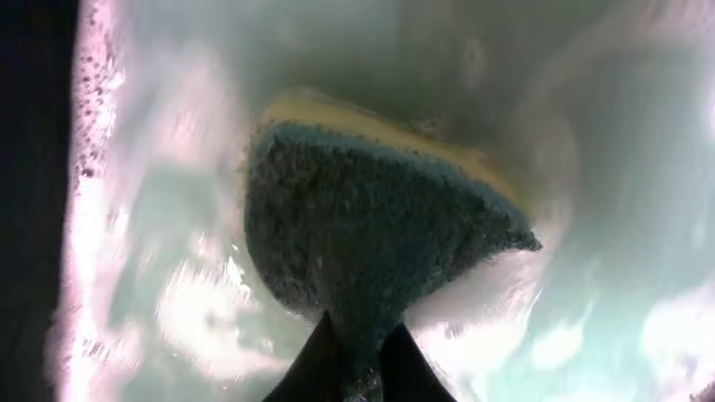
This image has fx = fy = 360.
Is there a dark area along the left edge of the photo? Yes, there is.
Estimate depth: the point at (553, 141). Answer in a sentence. The point at (553, 141) has a depth from the camera of 79 millimetres.
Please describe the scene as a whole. A sponge with a dark, rough face and a yellow layer is held near the dark tips of a gripper at the bottom of the view. Behind it is a pale, greenish-white surface with bright, glossy reflections, and the image is somewhat blurry.
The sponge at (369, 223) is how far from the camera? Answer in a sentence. From the look of it, the sponge at (369, 223) is 73 millimetres from the camera.
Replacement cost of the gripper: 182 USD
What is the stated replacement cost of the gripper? 182 USD
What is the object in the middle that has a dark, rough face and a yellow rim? It appears to be a sponge with a scouring side.
